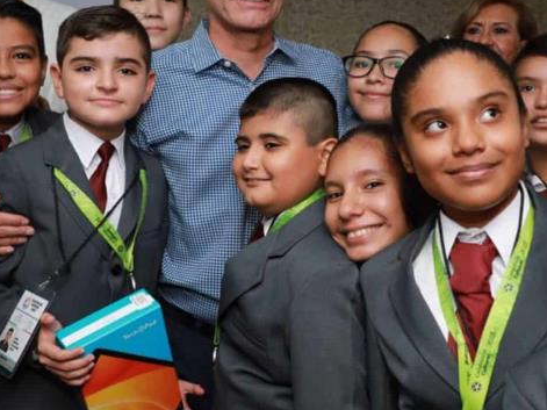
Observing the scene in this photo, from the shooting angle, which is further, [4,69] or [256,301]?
[4,69]

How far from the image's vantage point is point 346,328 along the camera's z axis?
6.13 feet

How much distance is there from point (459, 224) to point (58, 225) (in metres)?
1.04

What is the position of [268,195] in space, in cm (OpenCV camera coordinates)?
(-1, -3, 223)

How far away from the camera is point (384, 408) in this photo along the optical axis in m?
1.81

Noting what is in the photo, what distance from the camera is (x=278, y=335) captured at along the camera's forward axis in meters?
1.99

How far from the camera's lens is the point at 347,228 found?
6.53ft

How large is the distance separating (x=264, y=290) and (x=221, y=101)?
2.32 ft

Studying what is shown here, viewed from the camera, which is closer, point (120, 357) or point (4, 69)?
point (120, 357)

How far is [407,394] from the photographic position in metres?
1.71

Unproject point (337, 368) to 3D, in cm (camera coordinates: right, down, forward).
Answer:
(14, 36, 185)

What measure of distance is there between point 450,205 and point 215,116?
93 cm

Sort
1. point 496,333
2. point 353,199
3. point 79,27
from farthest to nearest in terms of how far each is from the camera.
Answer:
point 79,27
point 353,199
point 496,333

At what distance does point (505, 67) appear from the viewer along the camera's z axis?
1.80m

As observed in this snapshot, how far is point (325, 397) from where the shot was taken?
72.4 inches

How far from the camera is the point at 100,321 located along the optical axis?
6.54ft

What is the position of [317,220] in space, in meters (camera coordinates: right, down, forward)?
(0.11, 0.04, 2.11)

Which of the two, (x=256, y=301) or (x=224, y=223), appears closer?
(x=256, y=301)

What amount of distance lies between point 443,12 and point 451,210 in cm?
410

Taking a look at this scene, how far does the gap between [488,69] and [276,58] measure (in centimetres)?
98

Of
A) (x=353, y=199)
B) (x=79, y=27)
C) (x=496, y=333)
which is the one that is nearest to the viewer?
(x=496, y=333)

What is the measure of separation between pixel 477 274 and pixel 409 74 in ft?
1.51

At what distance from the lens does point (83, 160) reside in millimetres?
2295
